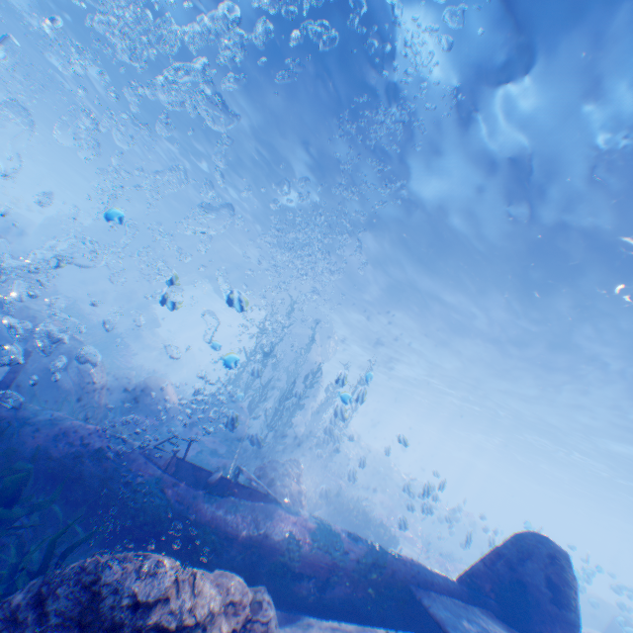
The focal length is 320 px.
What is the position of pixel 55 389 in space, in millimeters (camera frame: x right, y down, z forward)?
(-7295, 2035, 8859)

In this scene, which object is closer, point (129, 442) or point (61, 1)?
point (129, 442)

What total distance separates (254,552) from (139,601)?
2600 mm

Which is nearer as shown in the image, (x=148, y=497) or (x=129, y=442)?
(x=148, y=497)

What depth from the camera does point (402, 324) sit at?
23938 millimetres

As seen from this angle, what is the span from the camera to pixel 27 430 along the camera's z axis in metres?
5.38

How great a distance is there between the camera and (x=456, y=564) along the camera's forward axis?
20766 mm

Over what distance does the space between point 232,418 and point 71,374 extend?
523 centimetres

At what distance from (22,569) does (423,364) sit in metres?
29.0

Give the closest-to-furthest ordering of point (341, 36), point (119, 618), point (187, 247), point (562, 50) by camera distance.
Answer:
point (119, 618) → point (562, 50) → point (341, 36) → point (187, 247)

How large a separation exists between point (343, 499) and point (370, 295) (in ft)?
42.1

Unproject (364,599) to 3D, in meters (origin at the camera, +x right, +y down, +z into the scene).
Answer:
(0.74, 4.40, 4.91)

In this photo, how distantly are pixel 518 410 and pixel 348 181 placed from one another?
81.8 ft

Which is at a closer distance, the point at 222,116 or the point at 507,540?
the point at 507,540

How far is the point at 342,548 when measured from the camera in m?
5.08

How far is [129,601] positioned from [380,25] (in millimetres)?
11905

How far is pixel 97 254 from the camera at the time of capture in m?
29.0

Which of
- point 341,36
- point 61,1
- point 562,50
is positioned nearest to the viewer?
point 562,50

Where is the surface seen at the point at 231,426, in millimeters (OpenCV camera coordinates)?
(-1979, 2581, 7406)

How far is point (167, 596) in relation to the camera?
2820 mm

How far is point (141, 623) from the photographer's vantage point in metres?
2.64

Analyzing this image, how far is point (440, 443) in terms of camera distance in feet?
214

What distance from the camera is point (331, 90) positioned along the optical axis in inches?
414
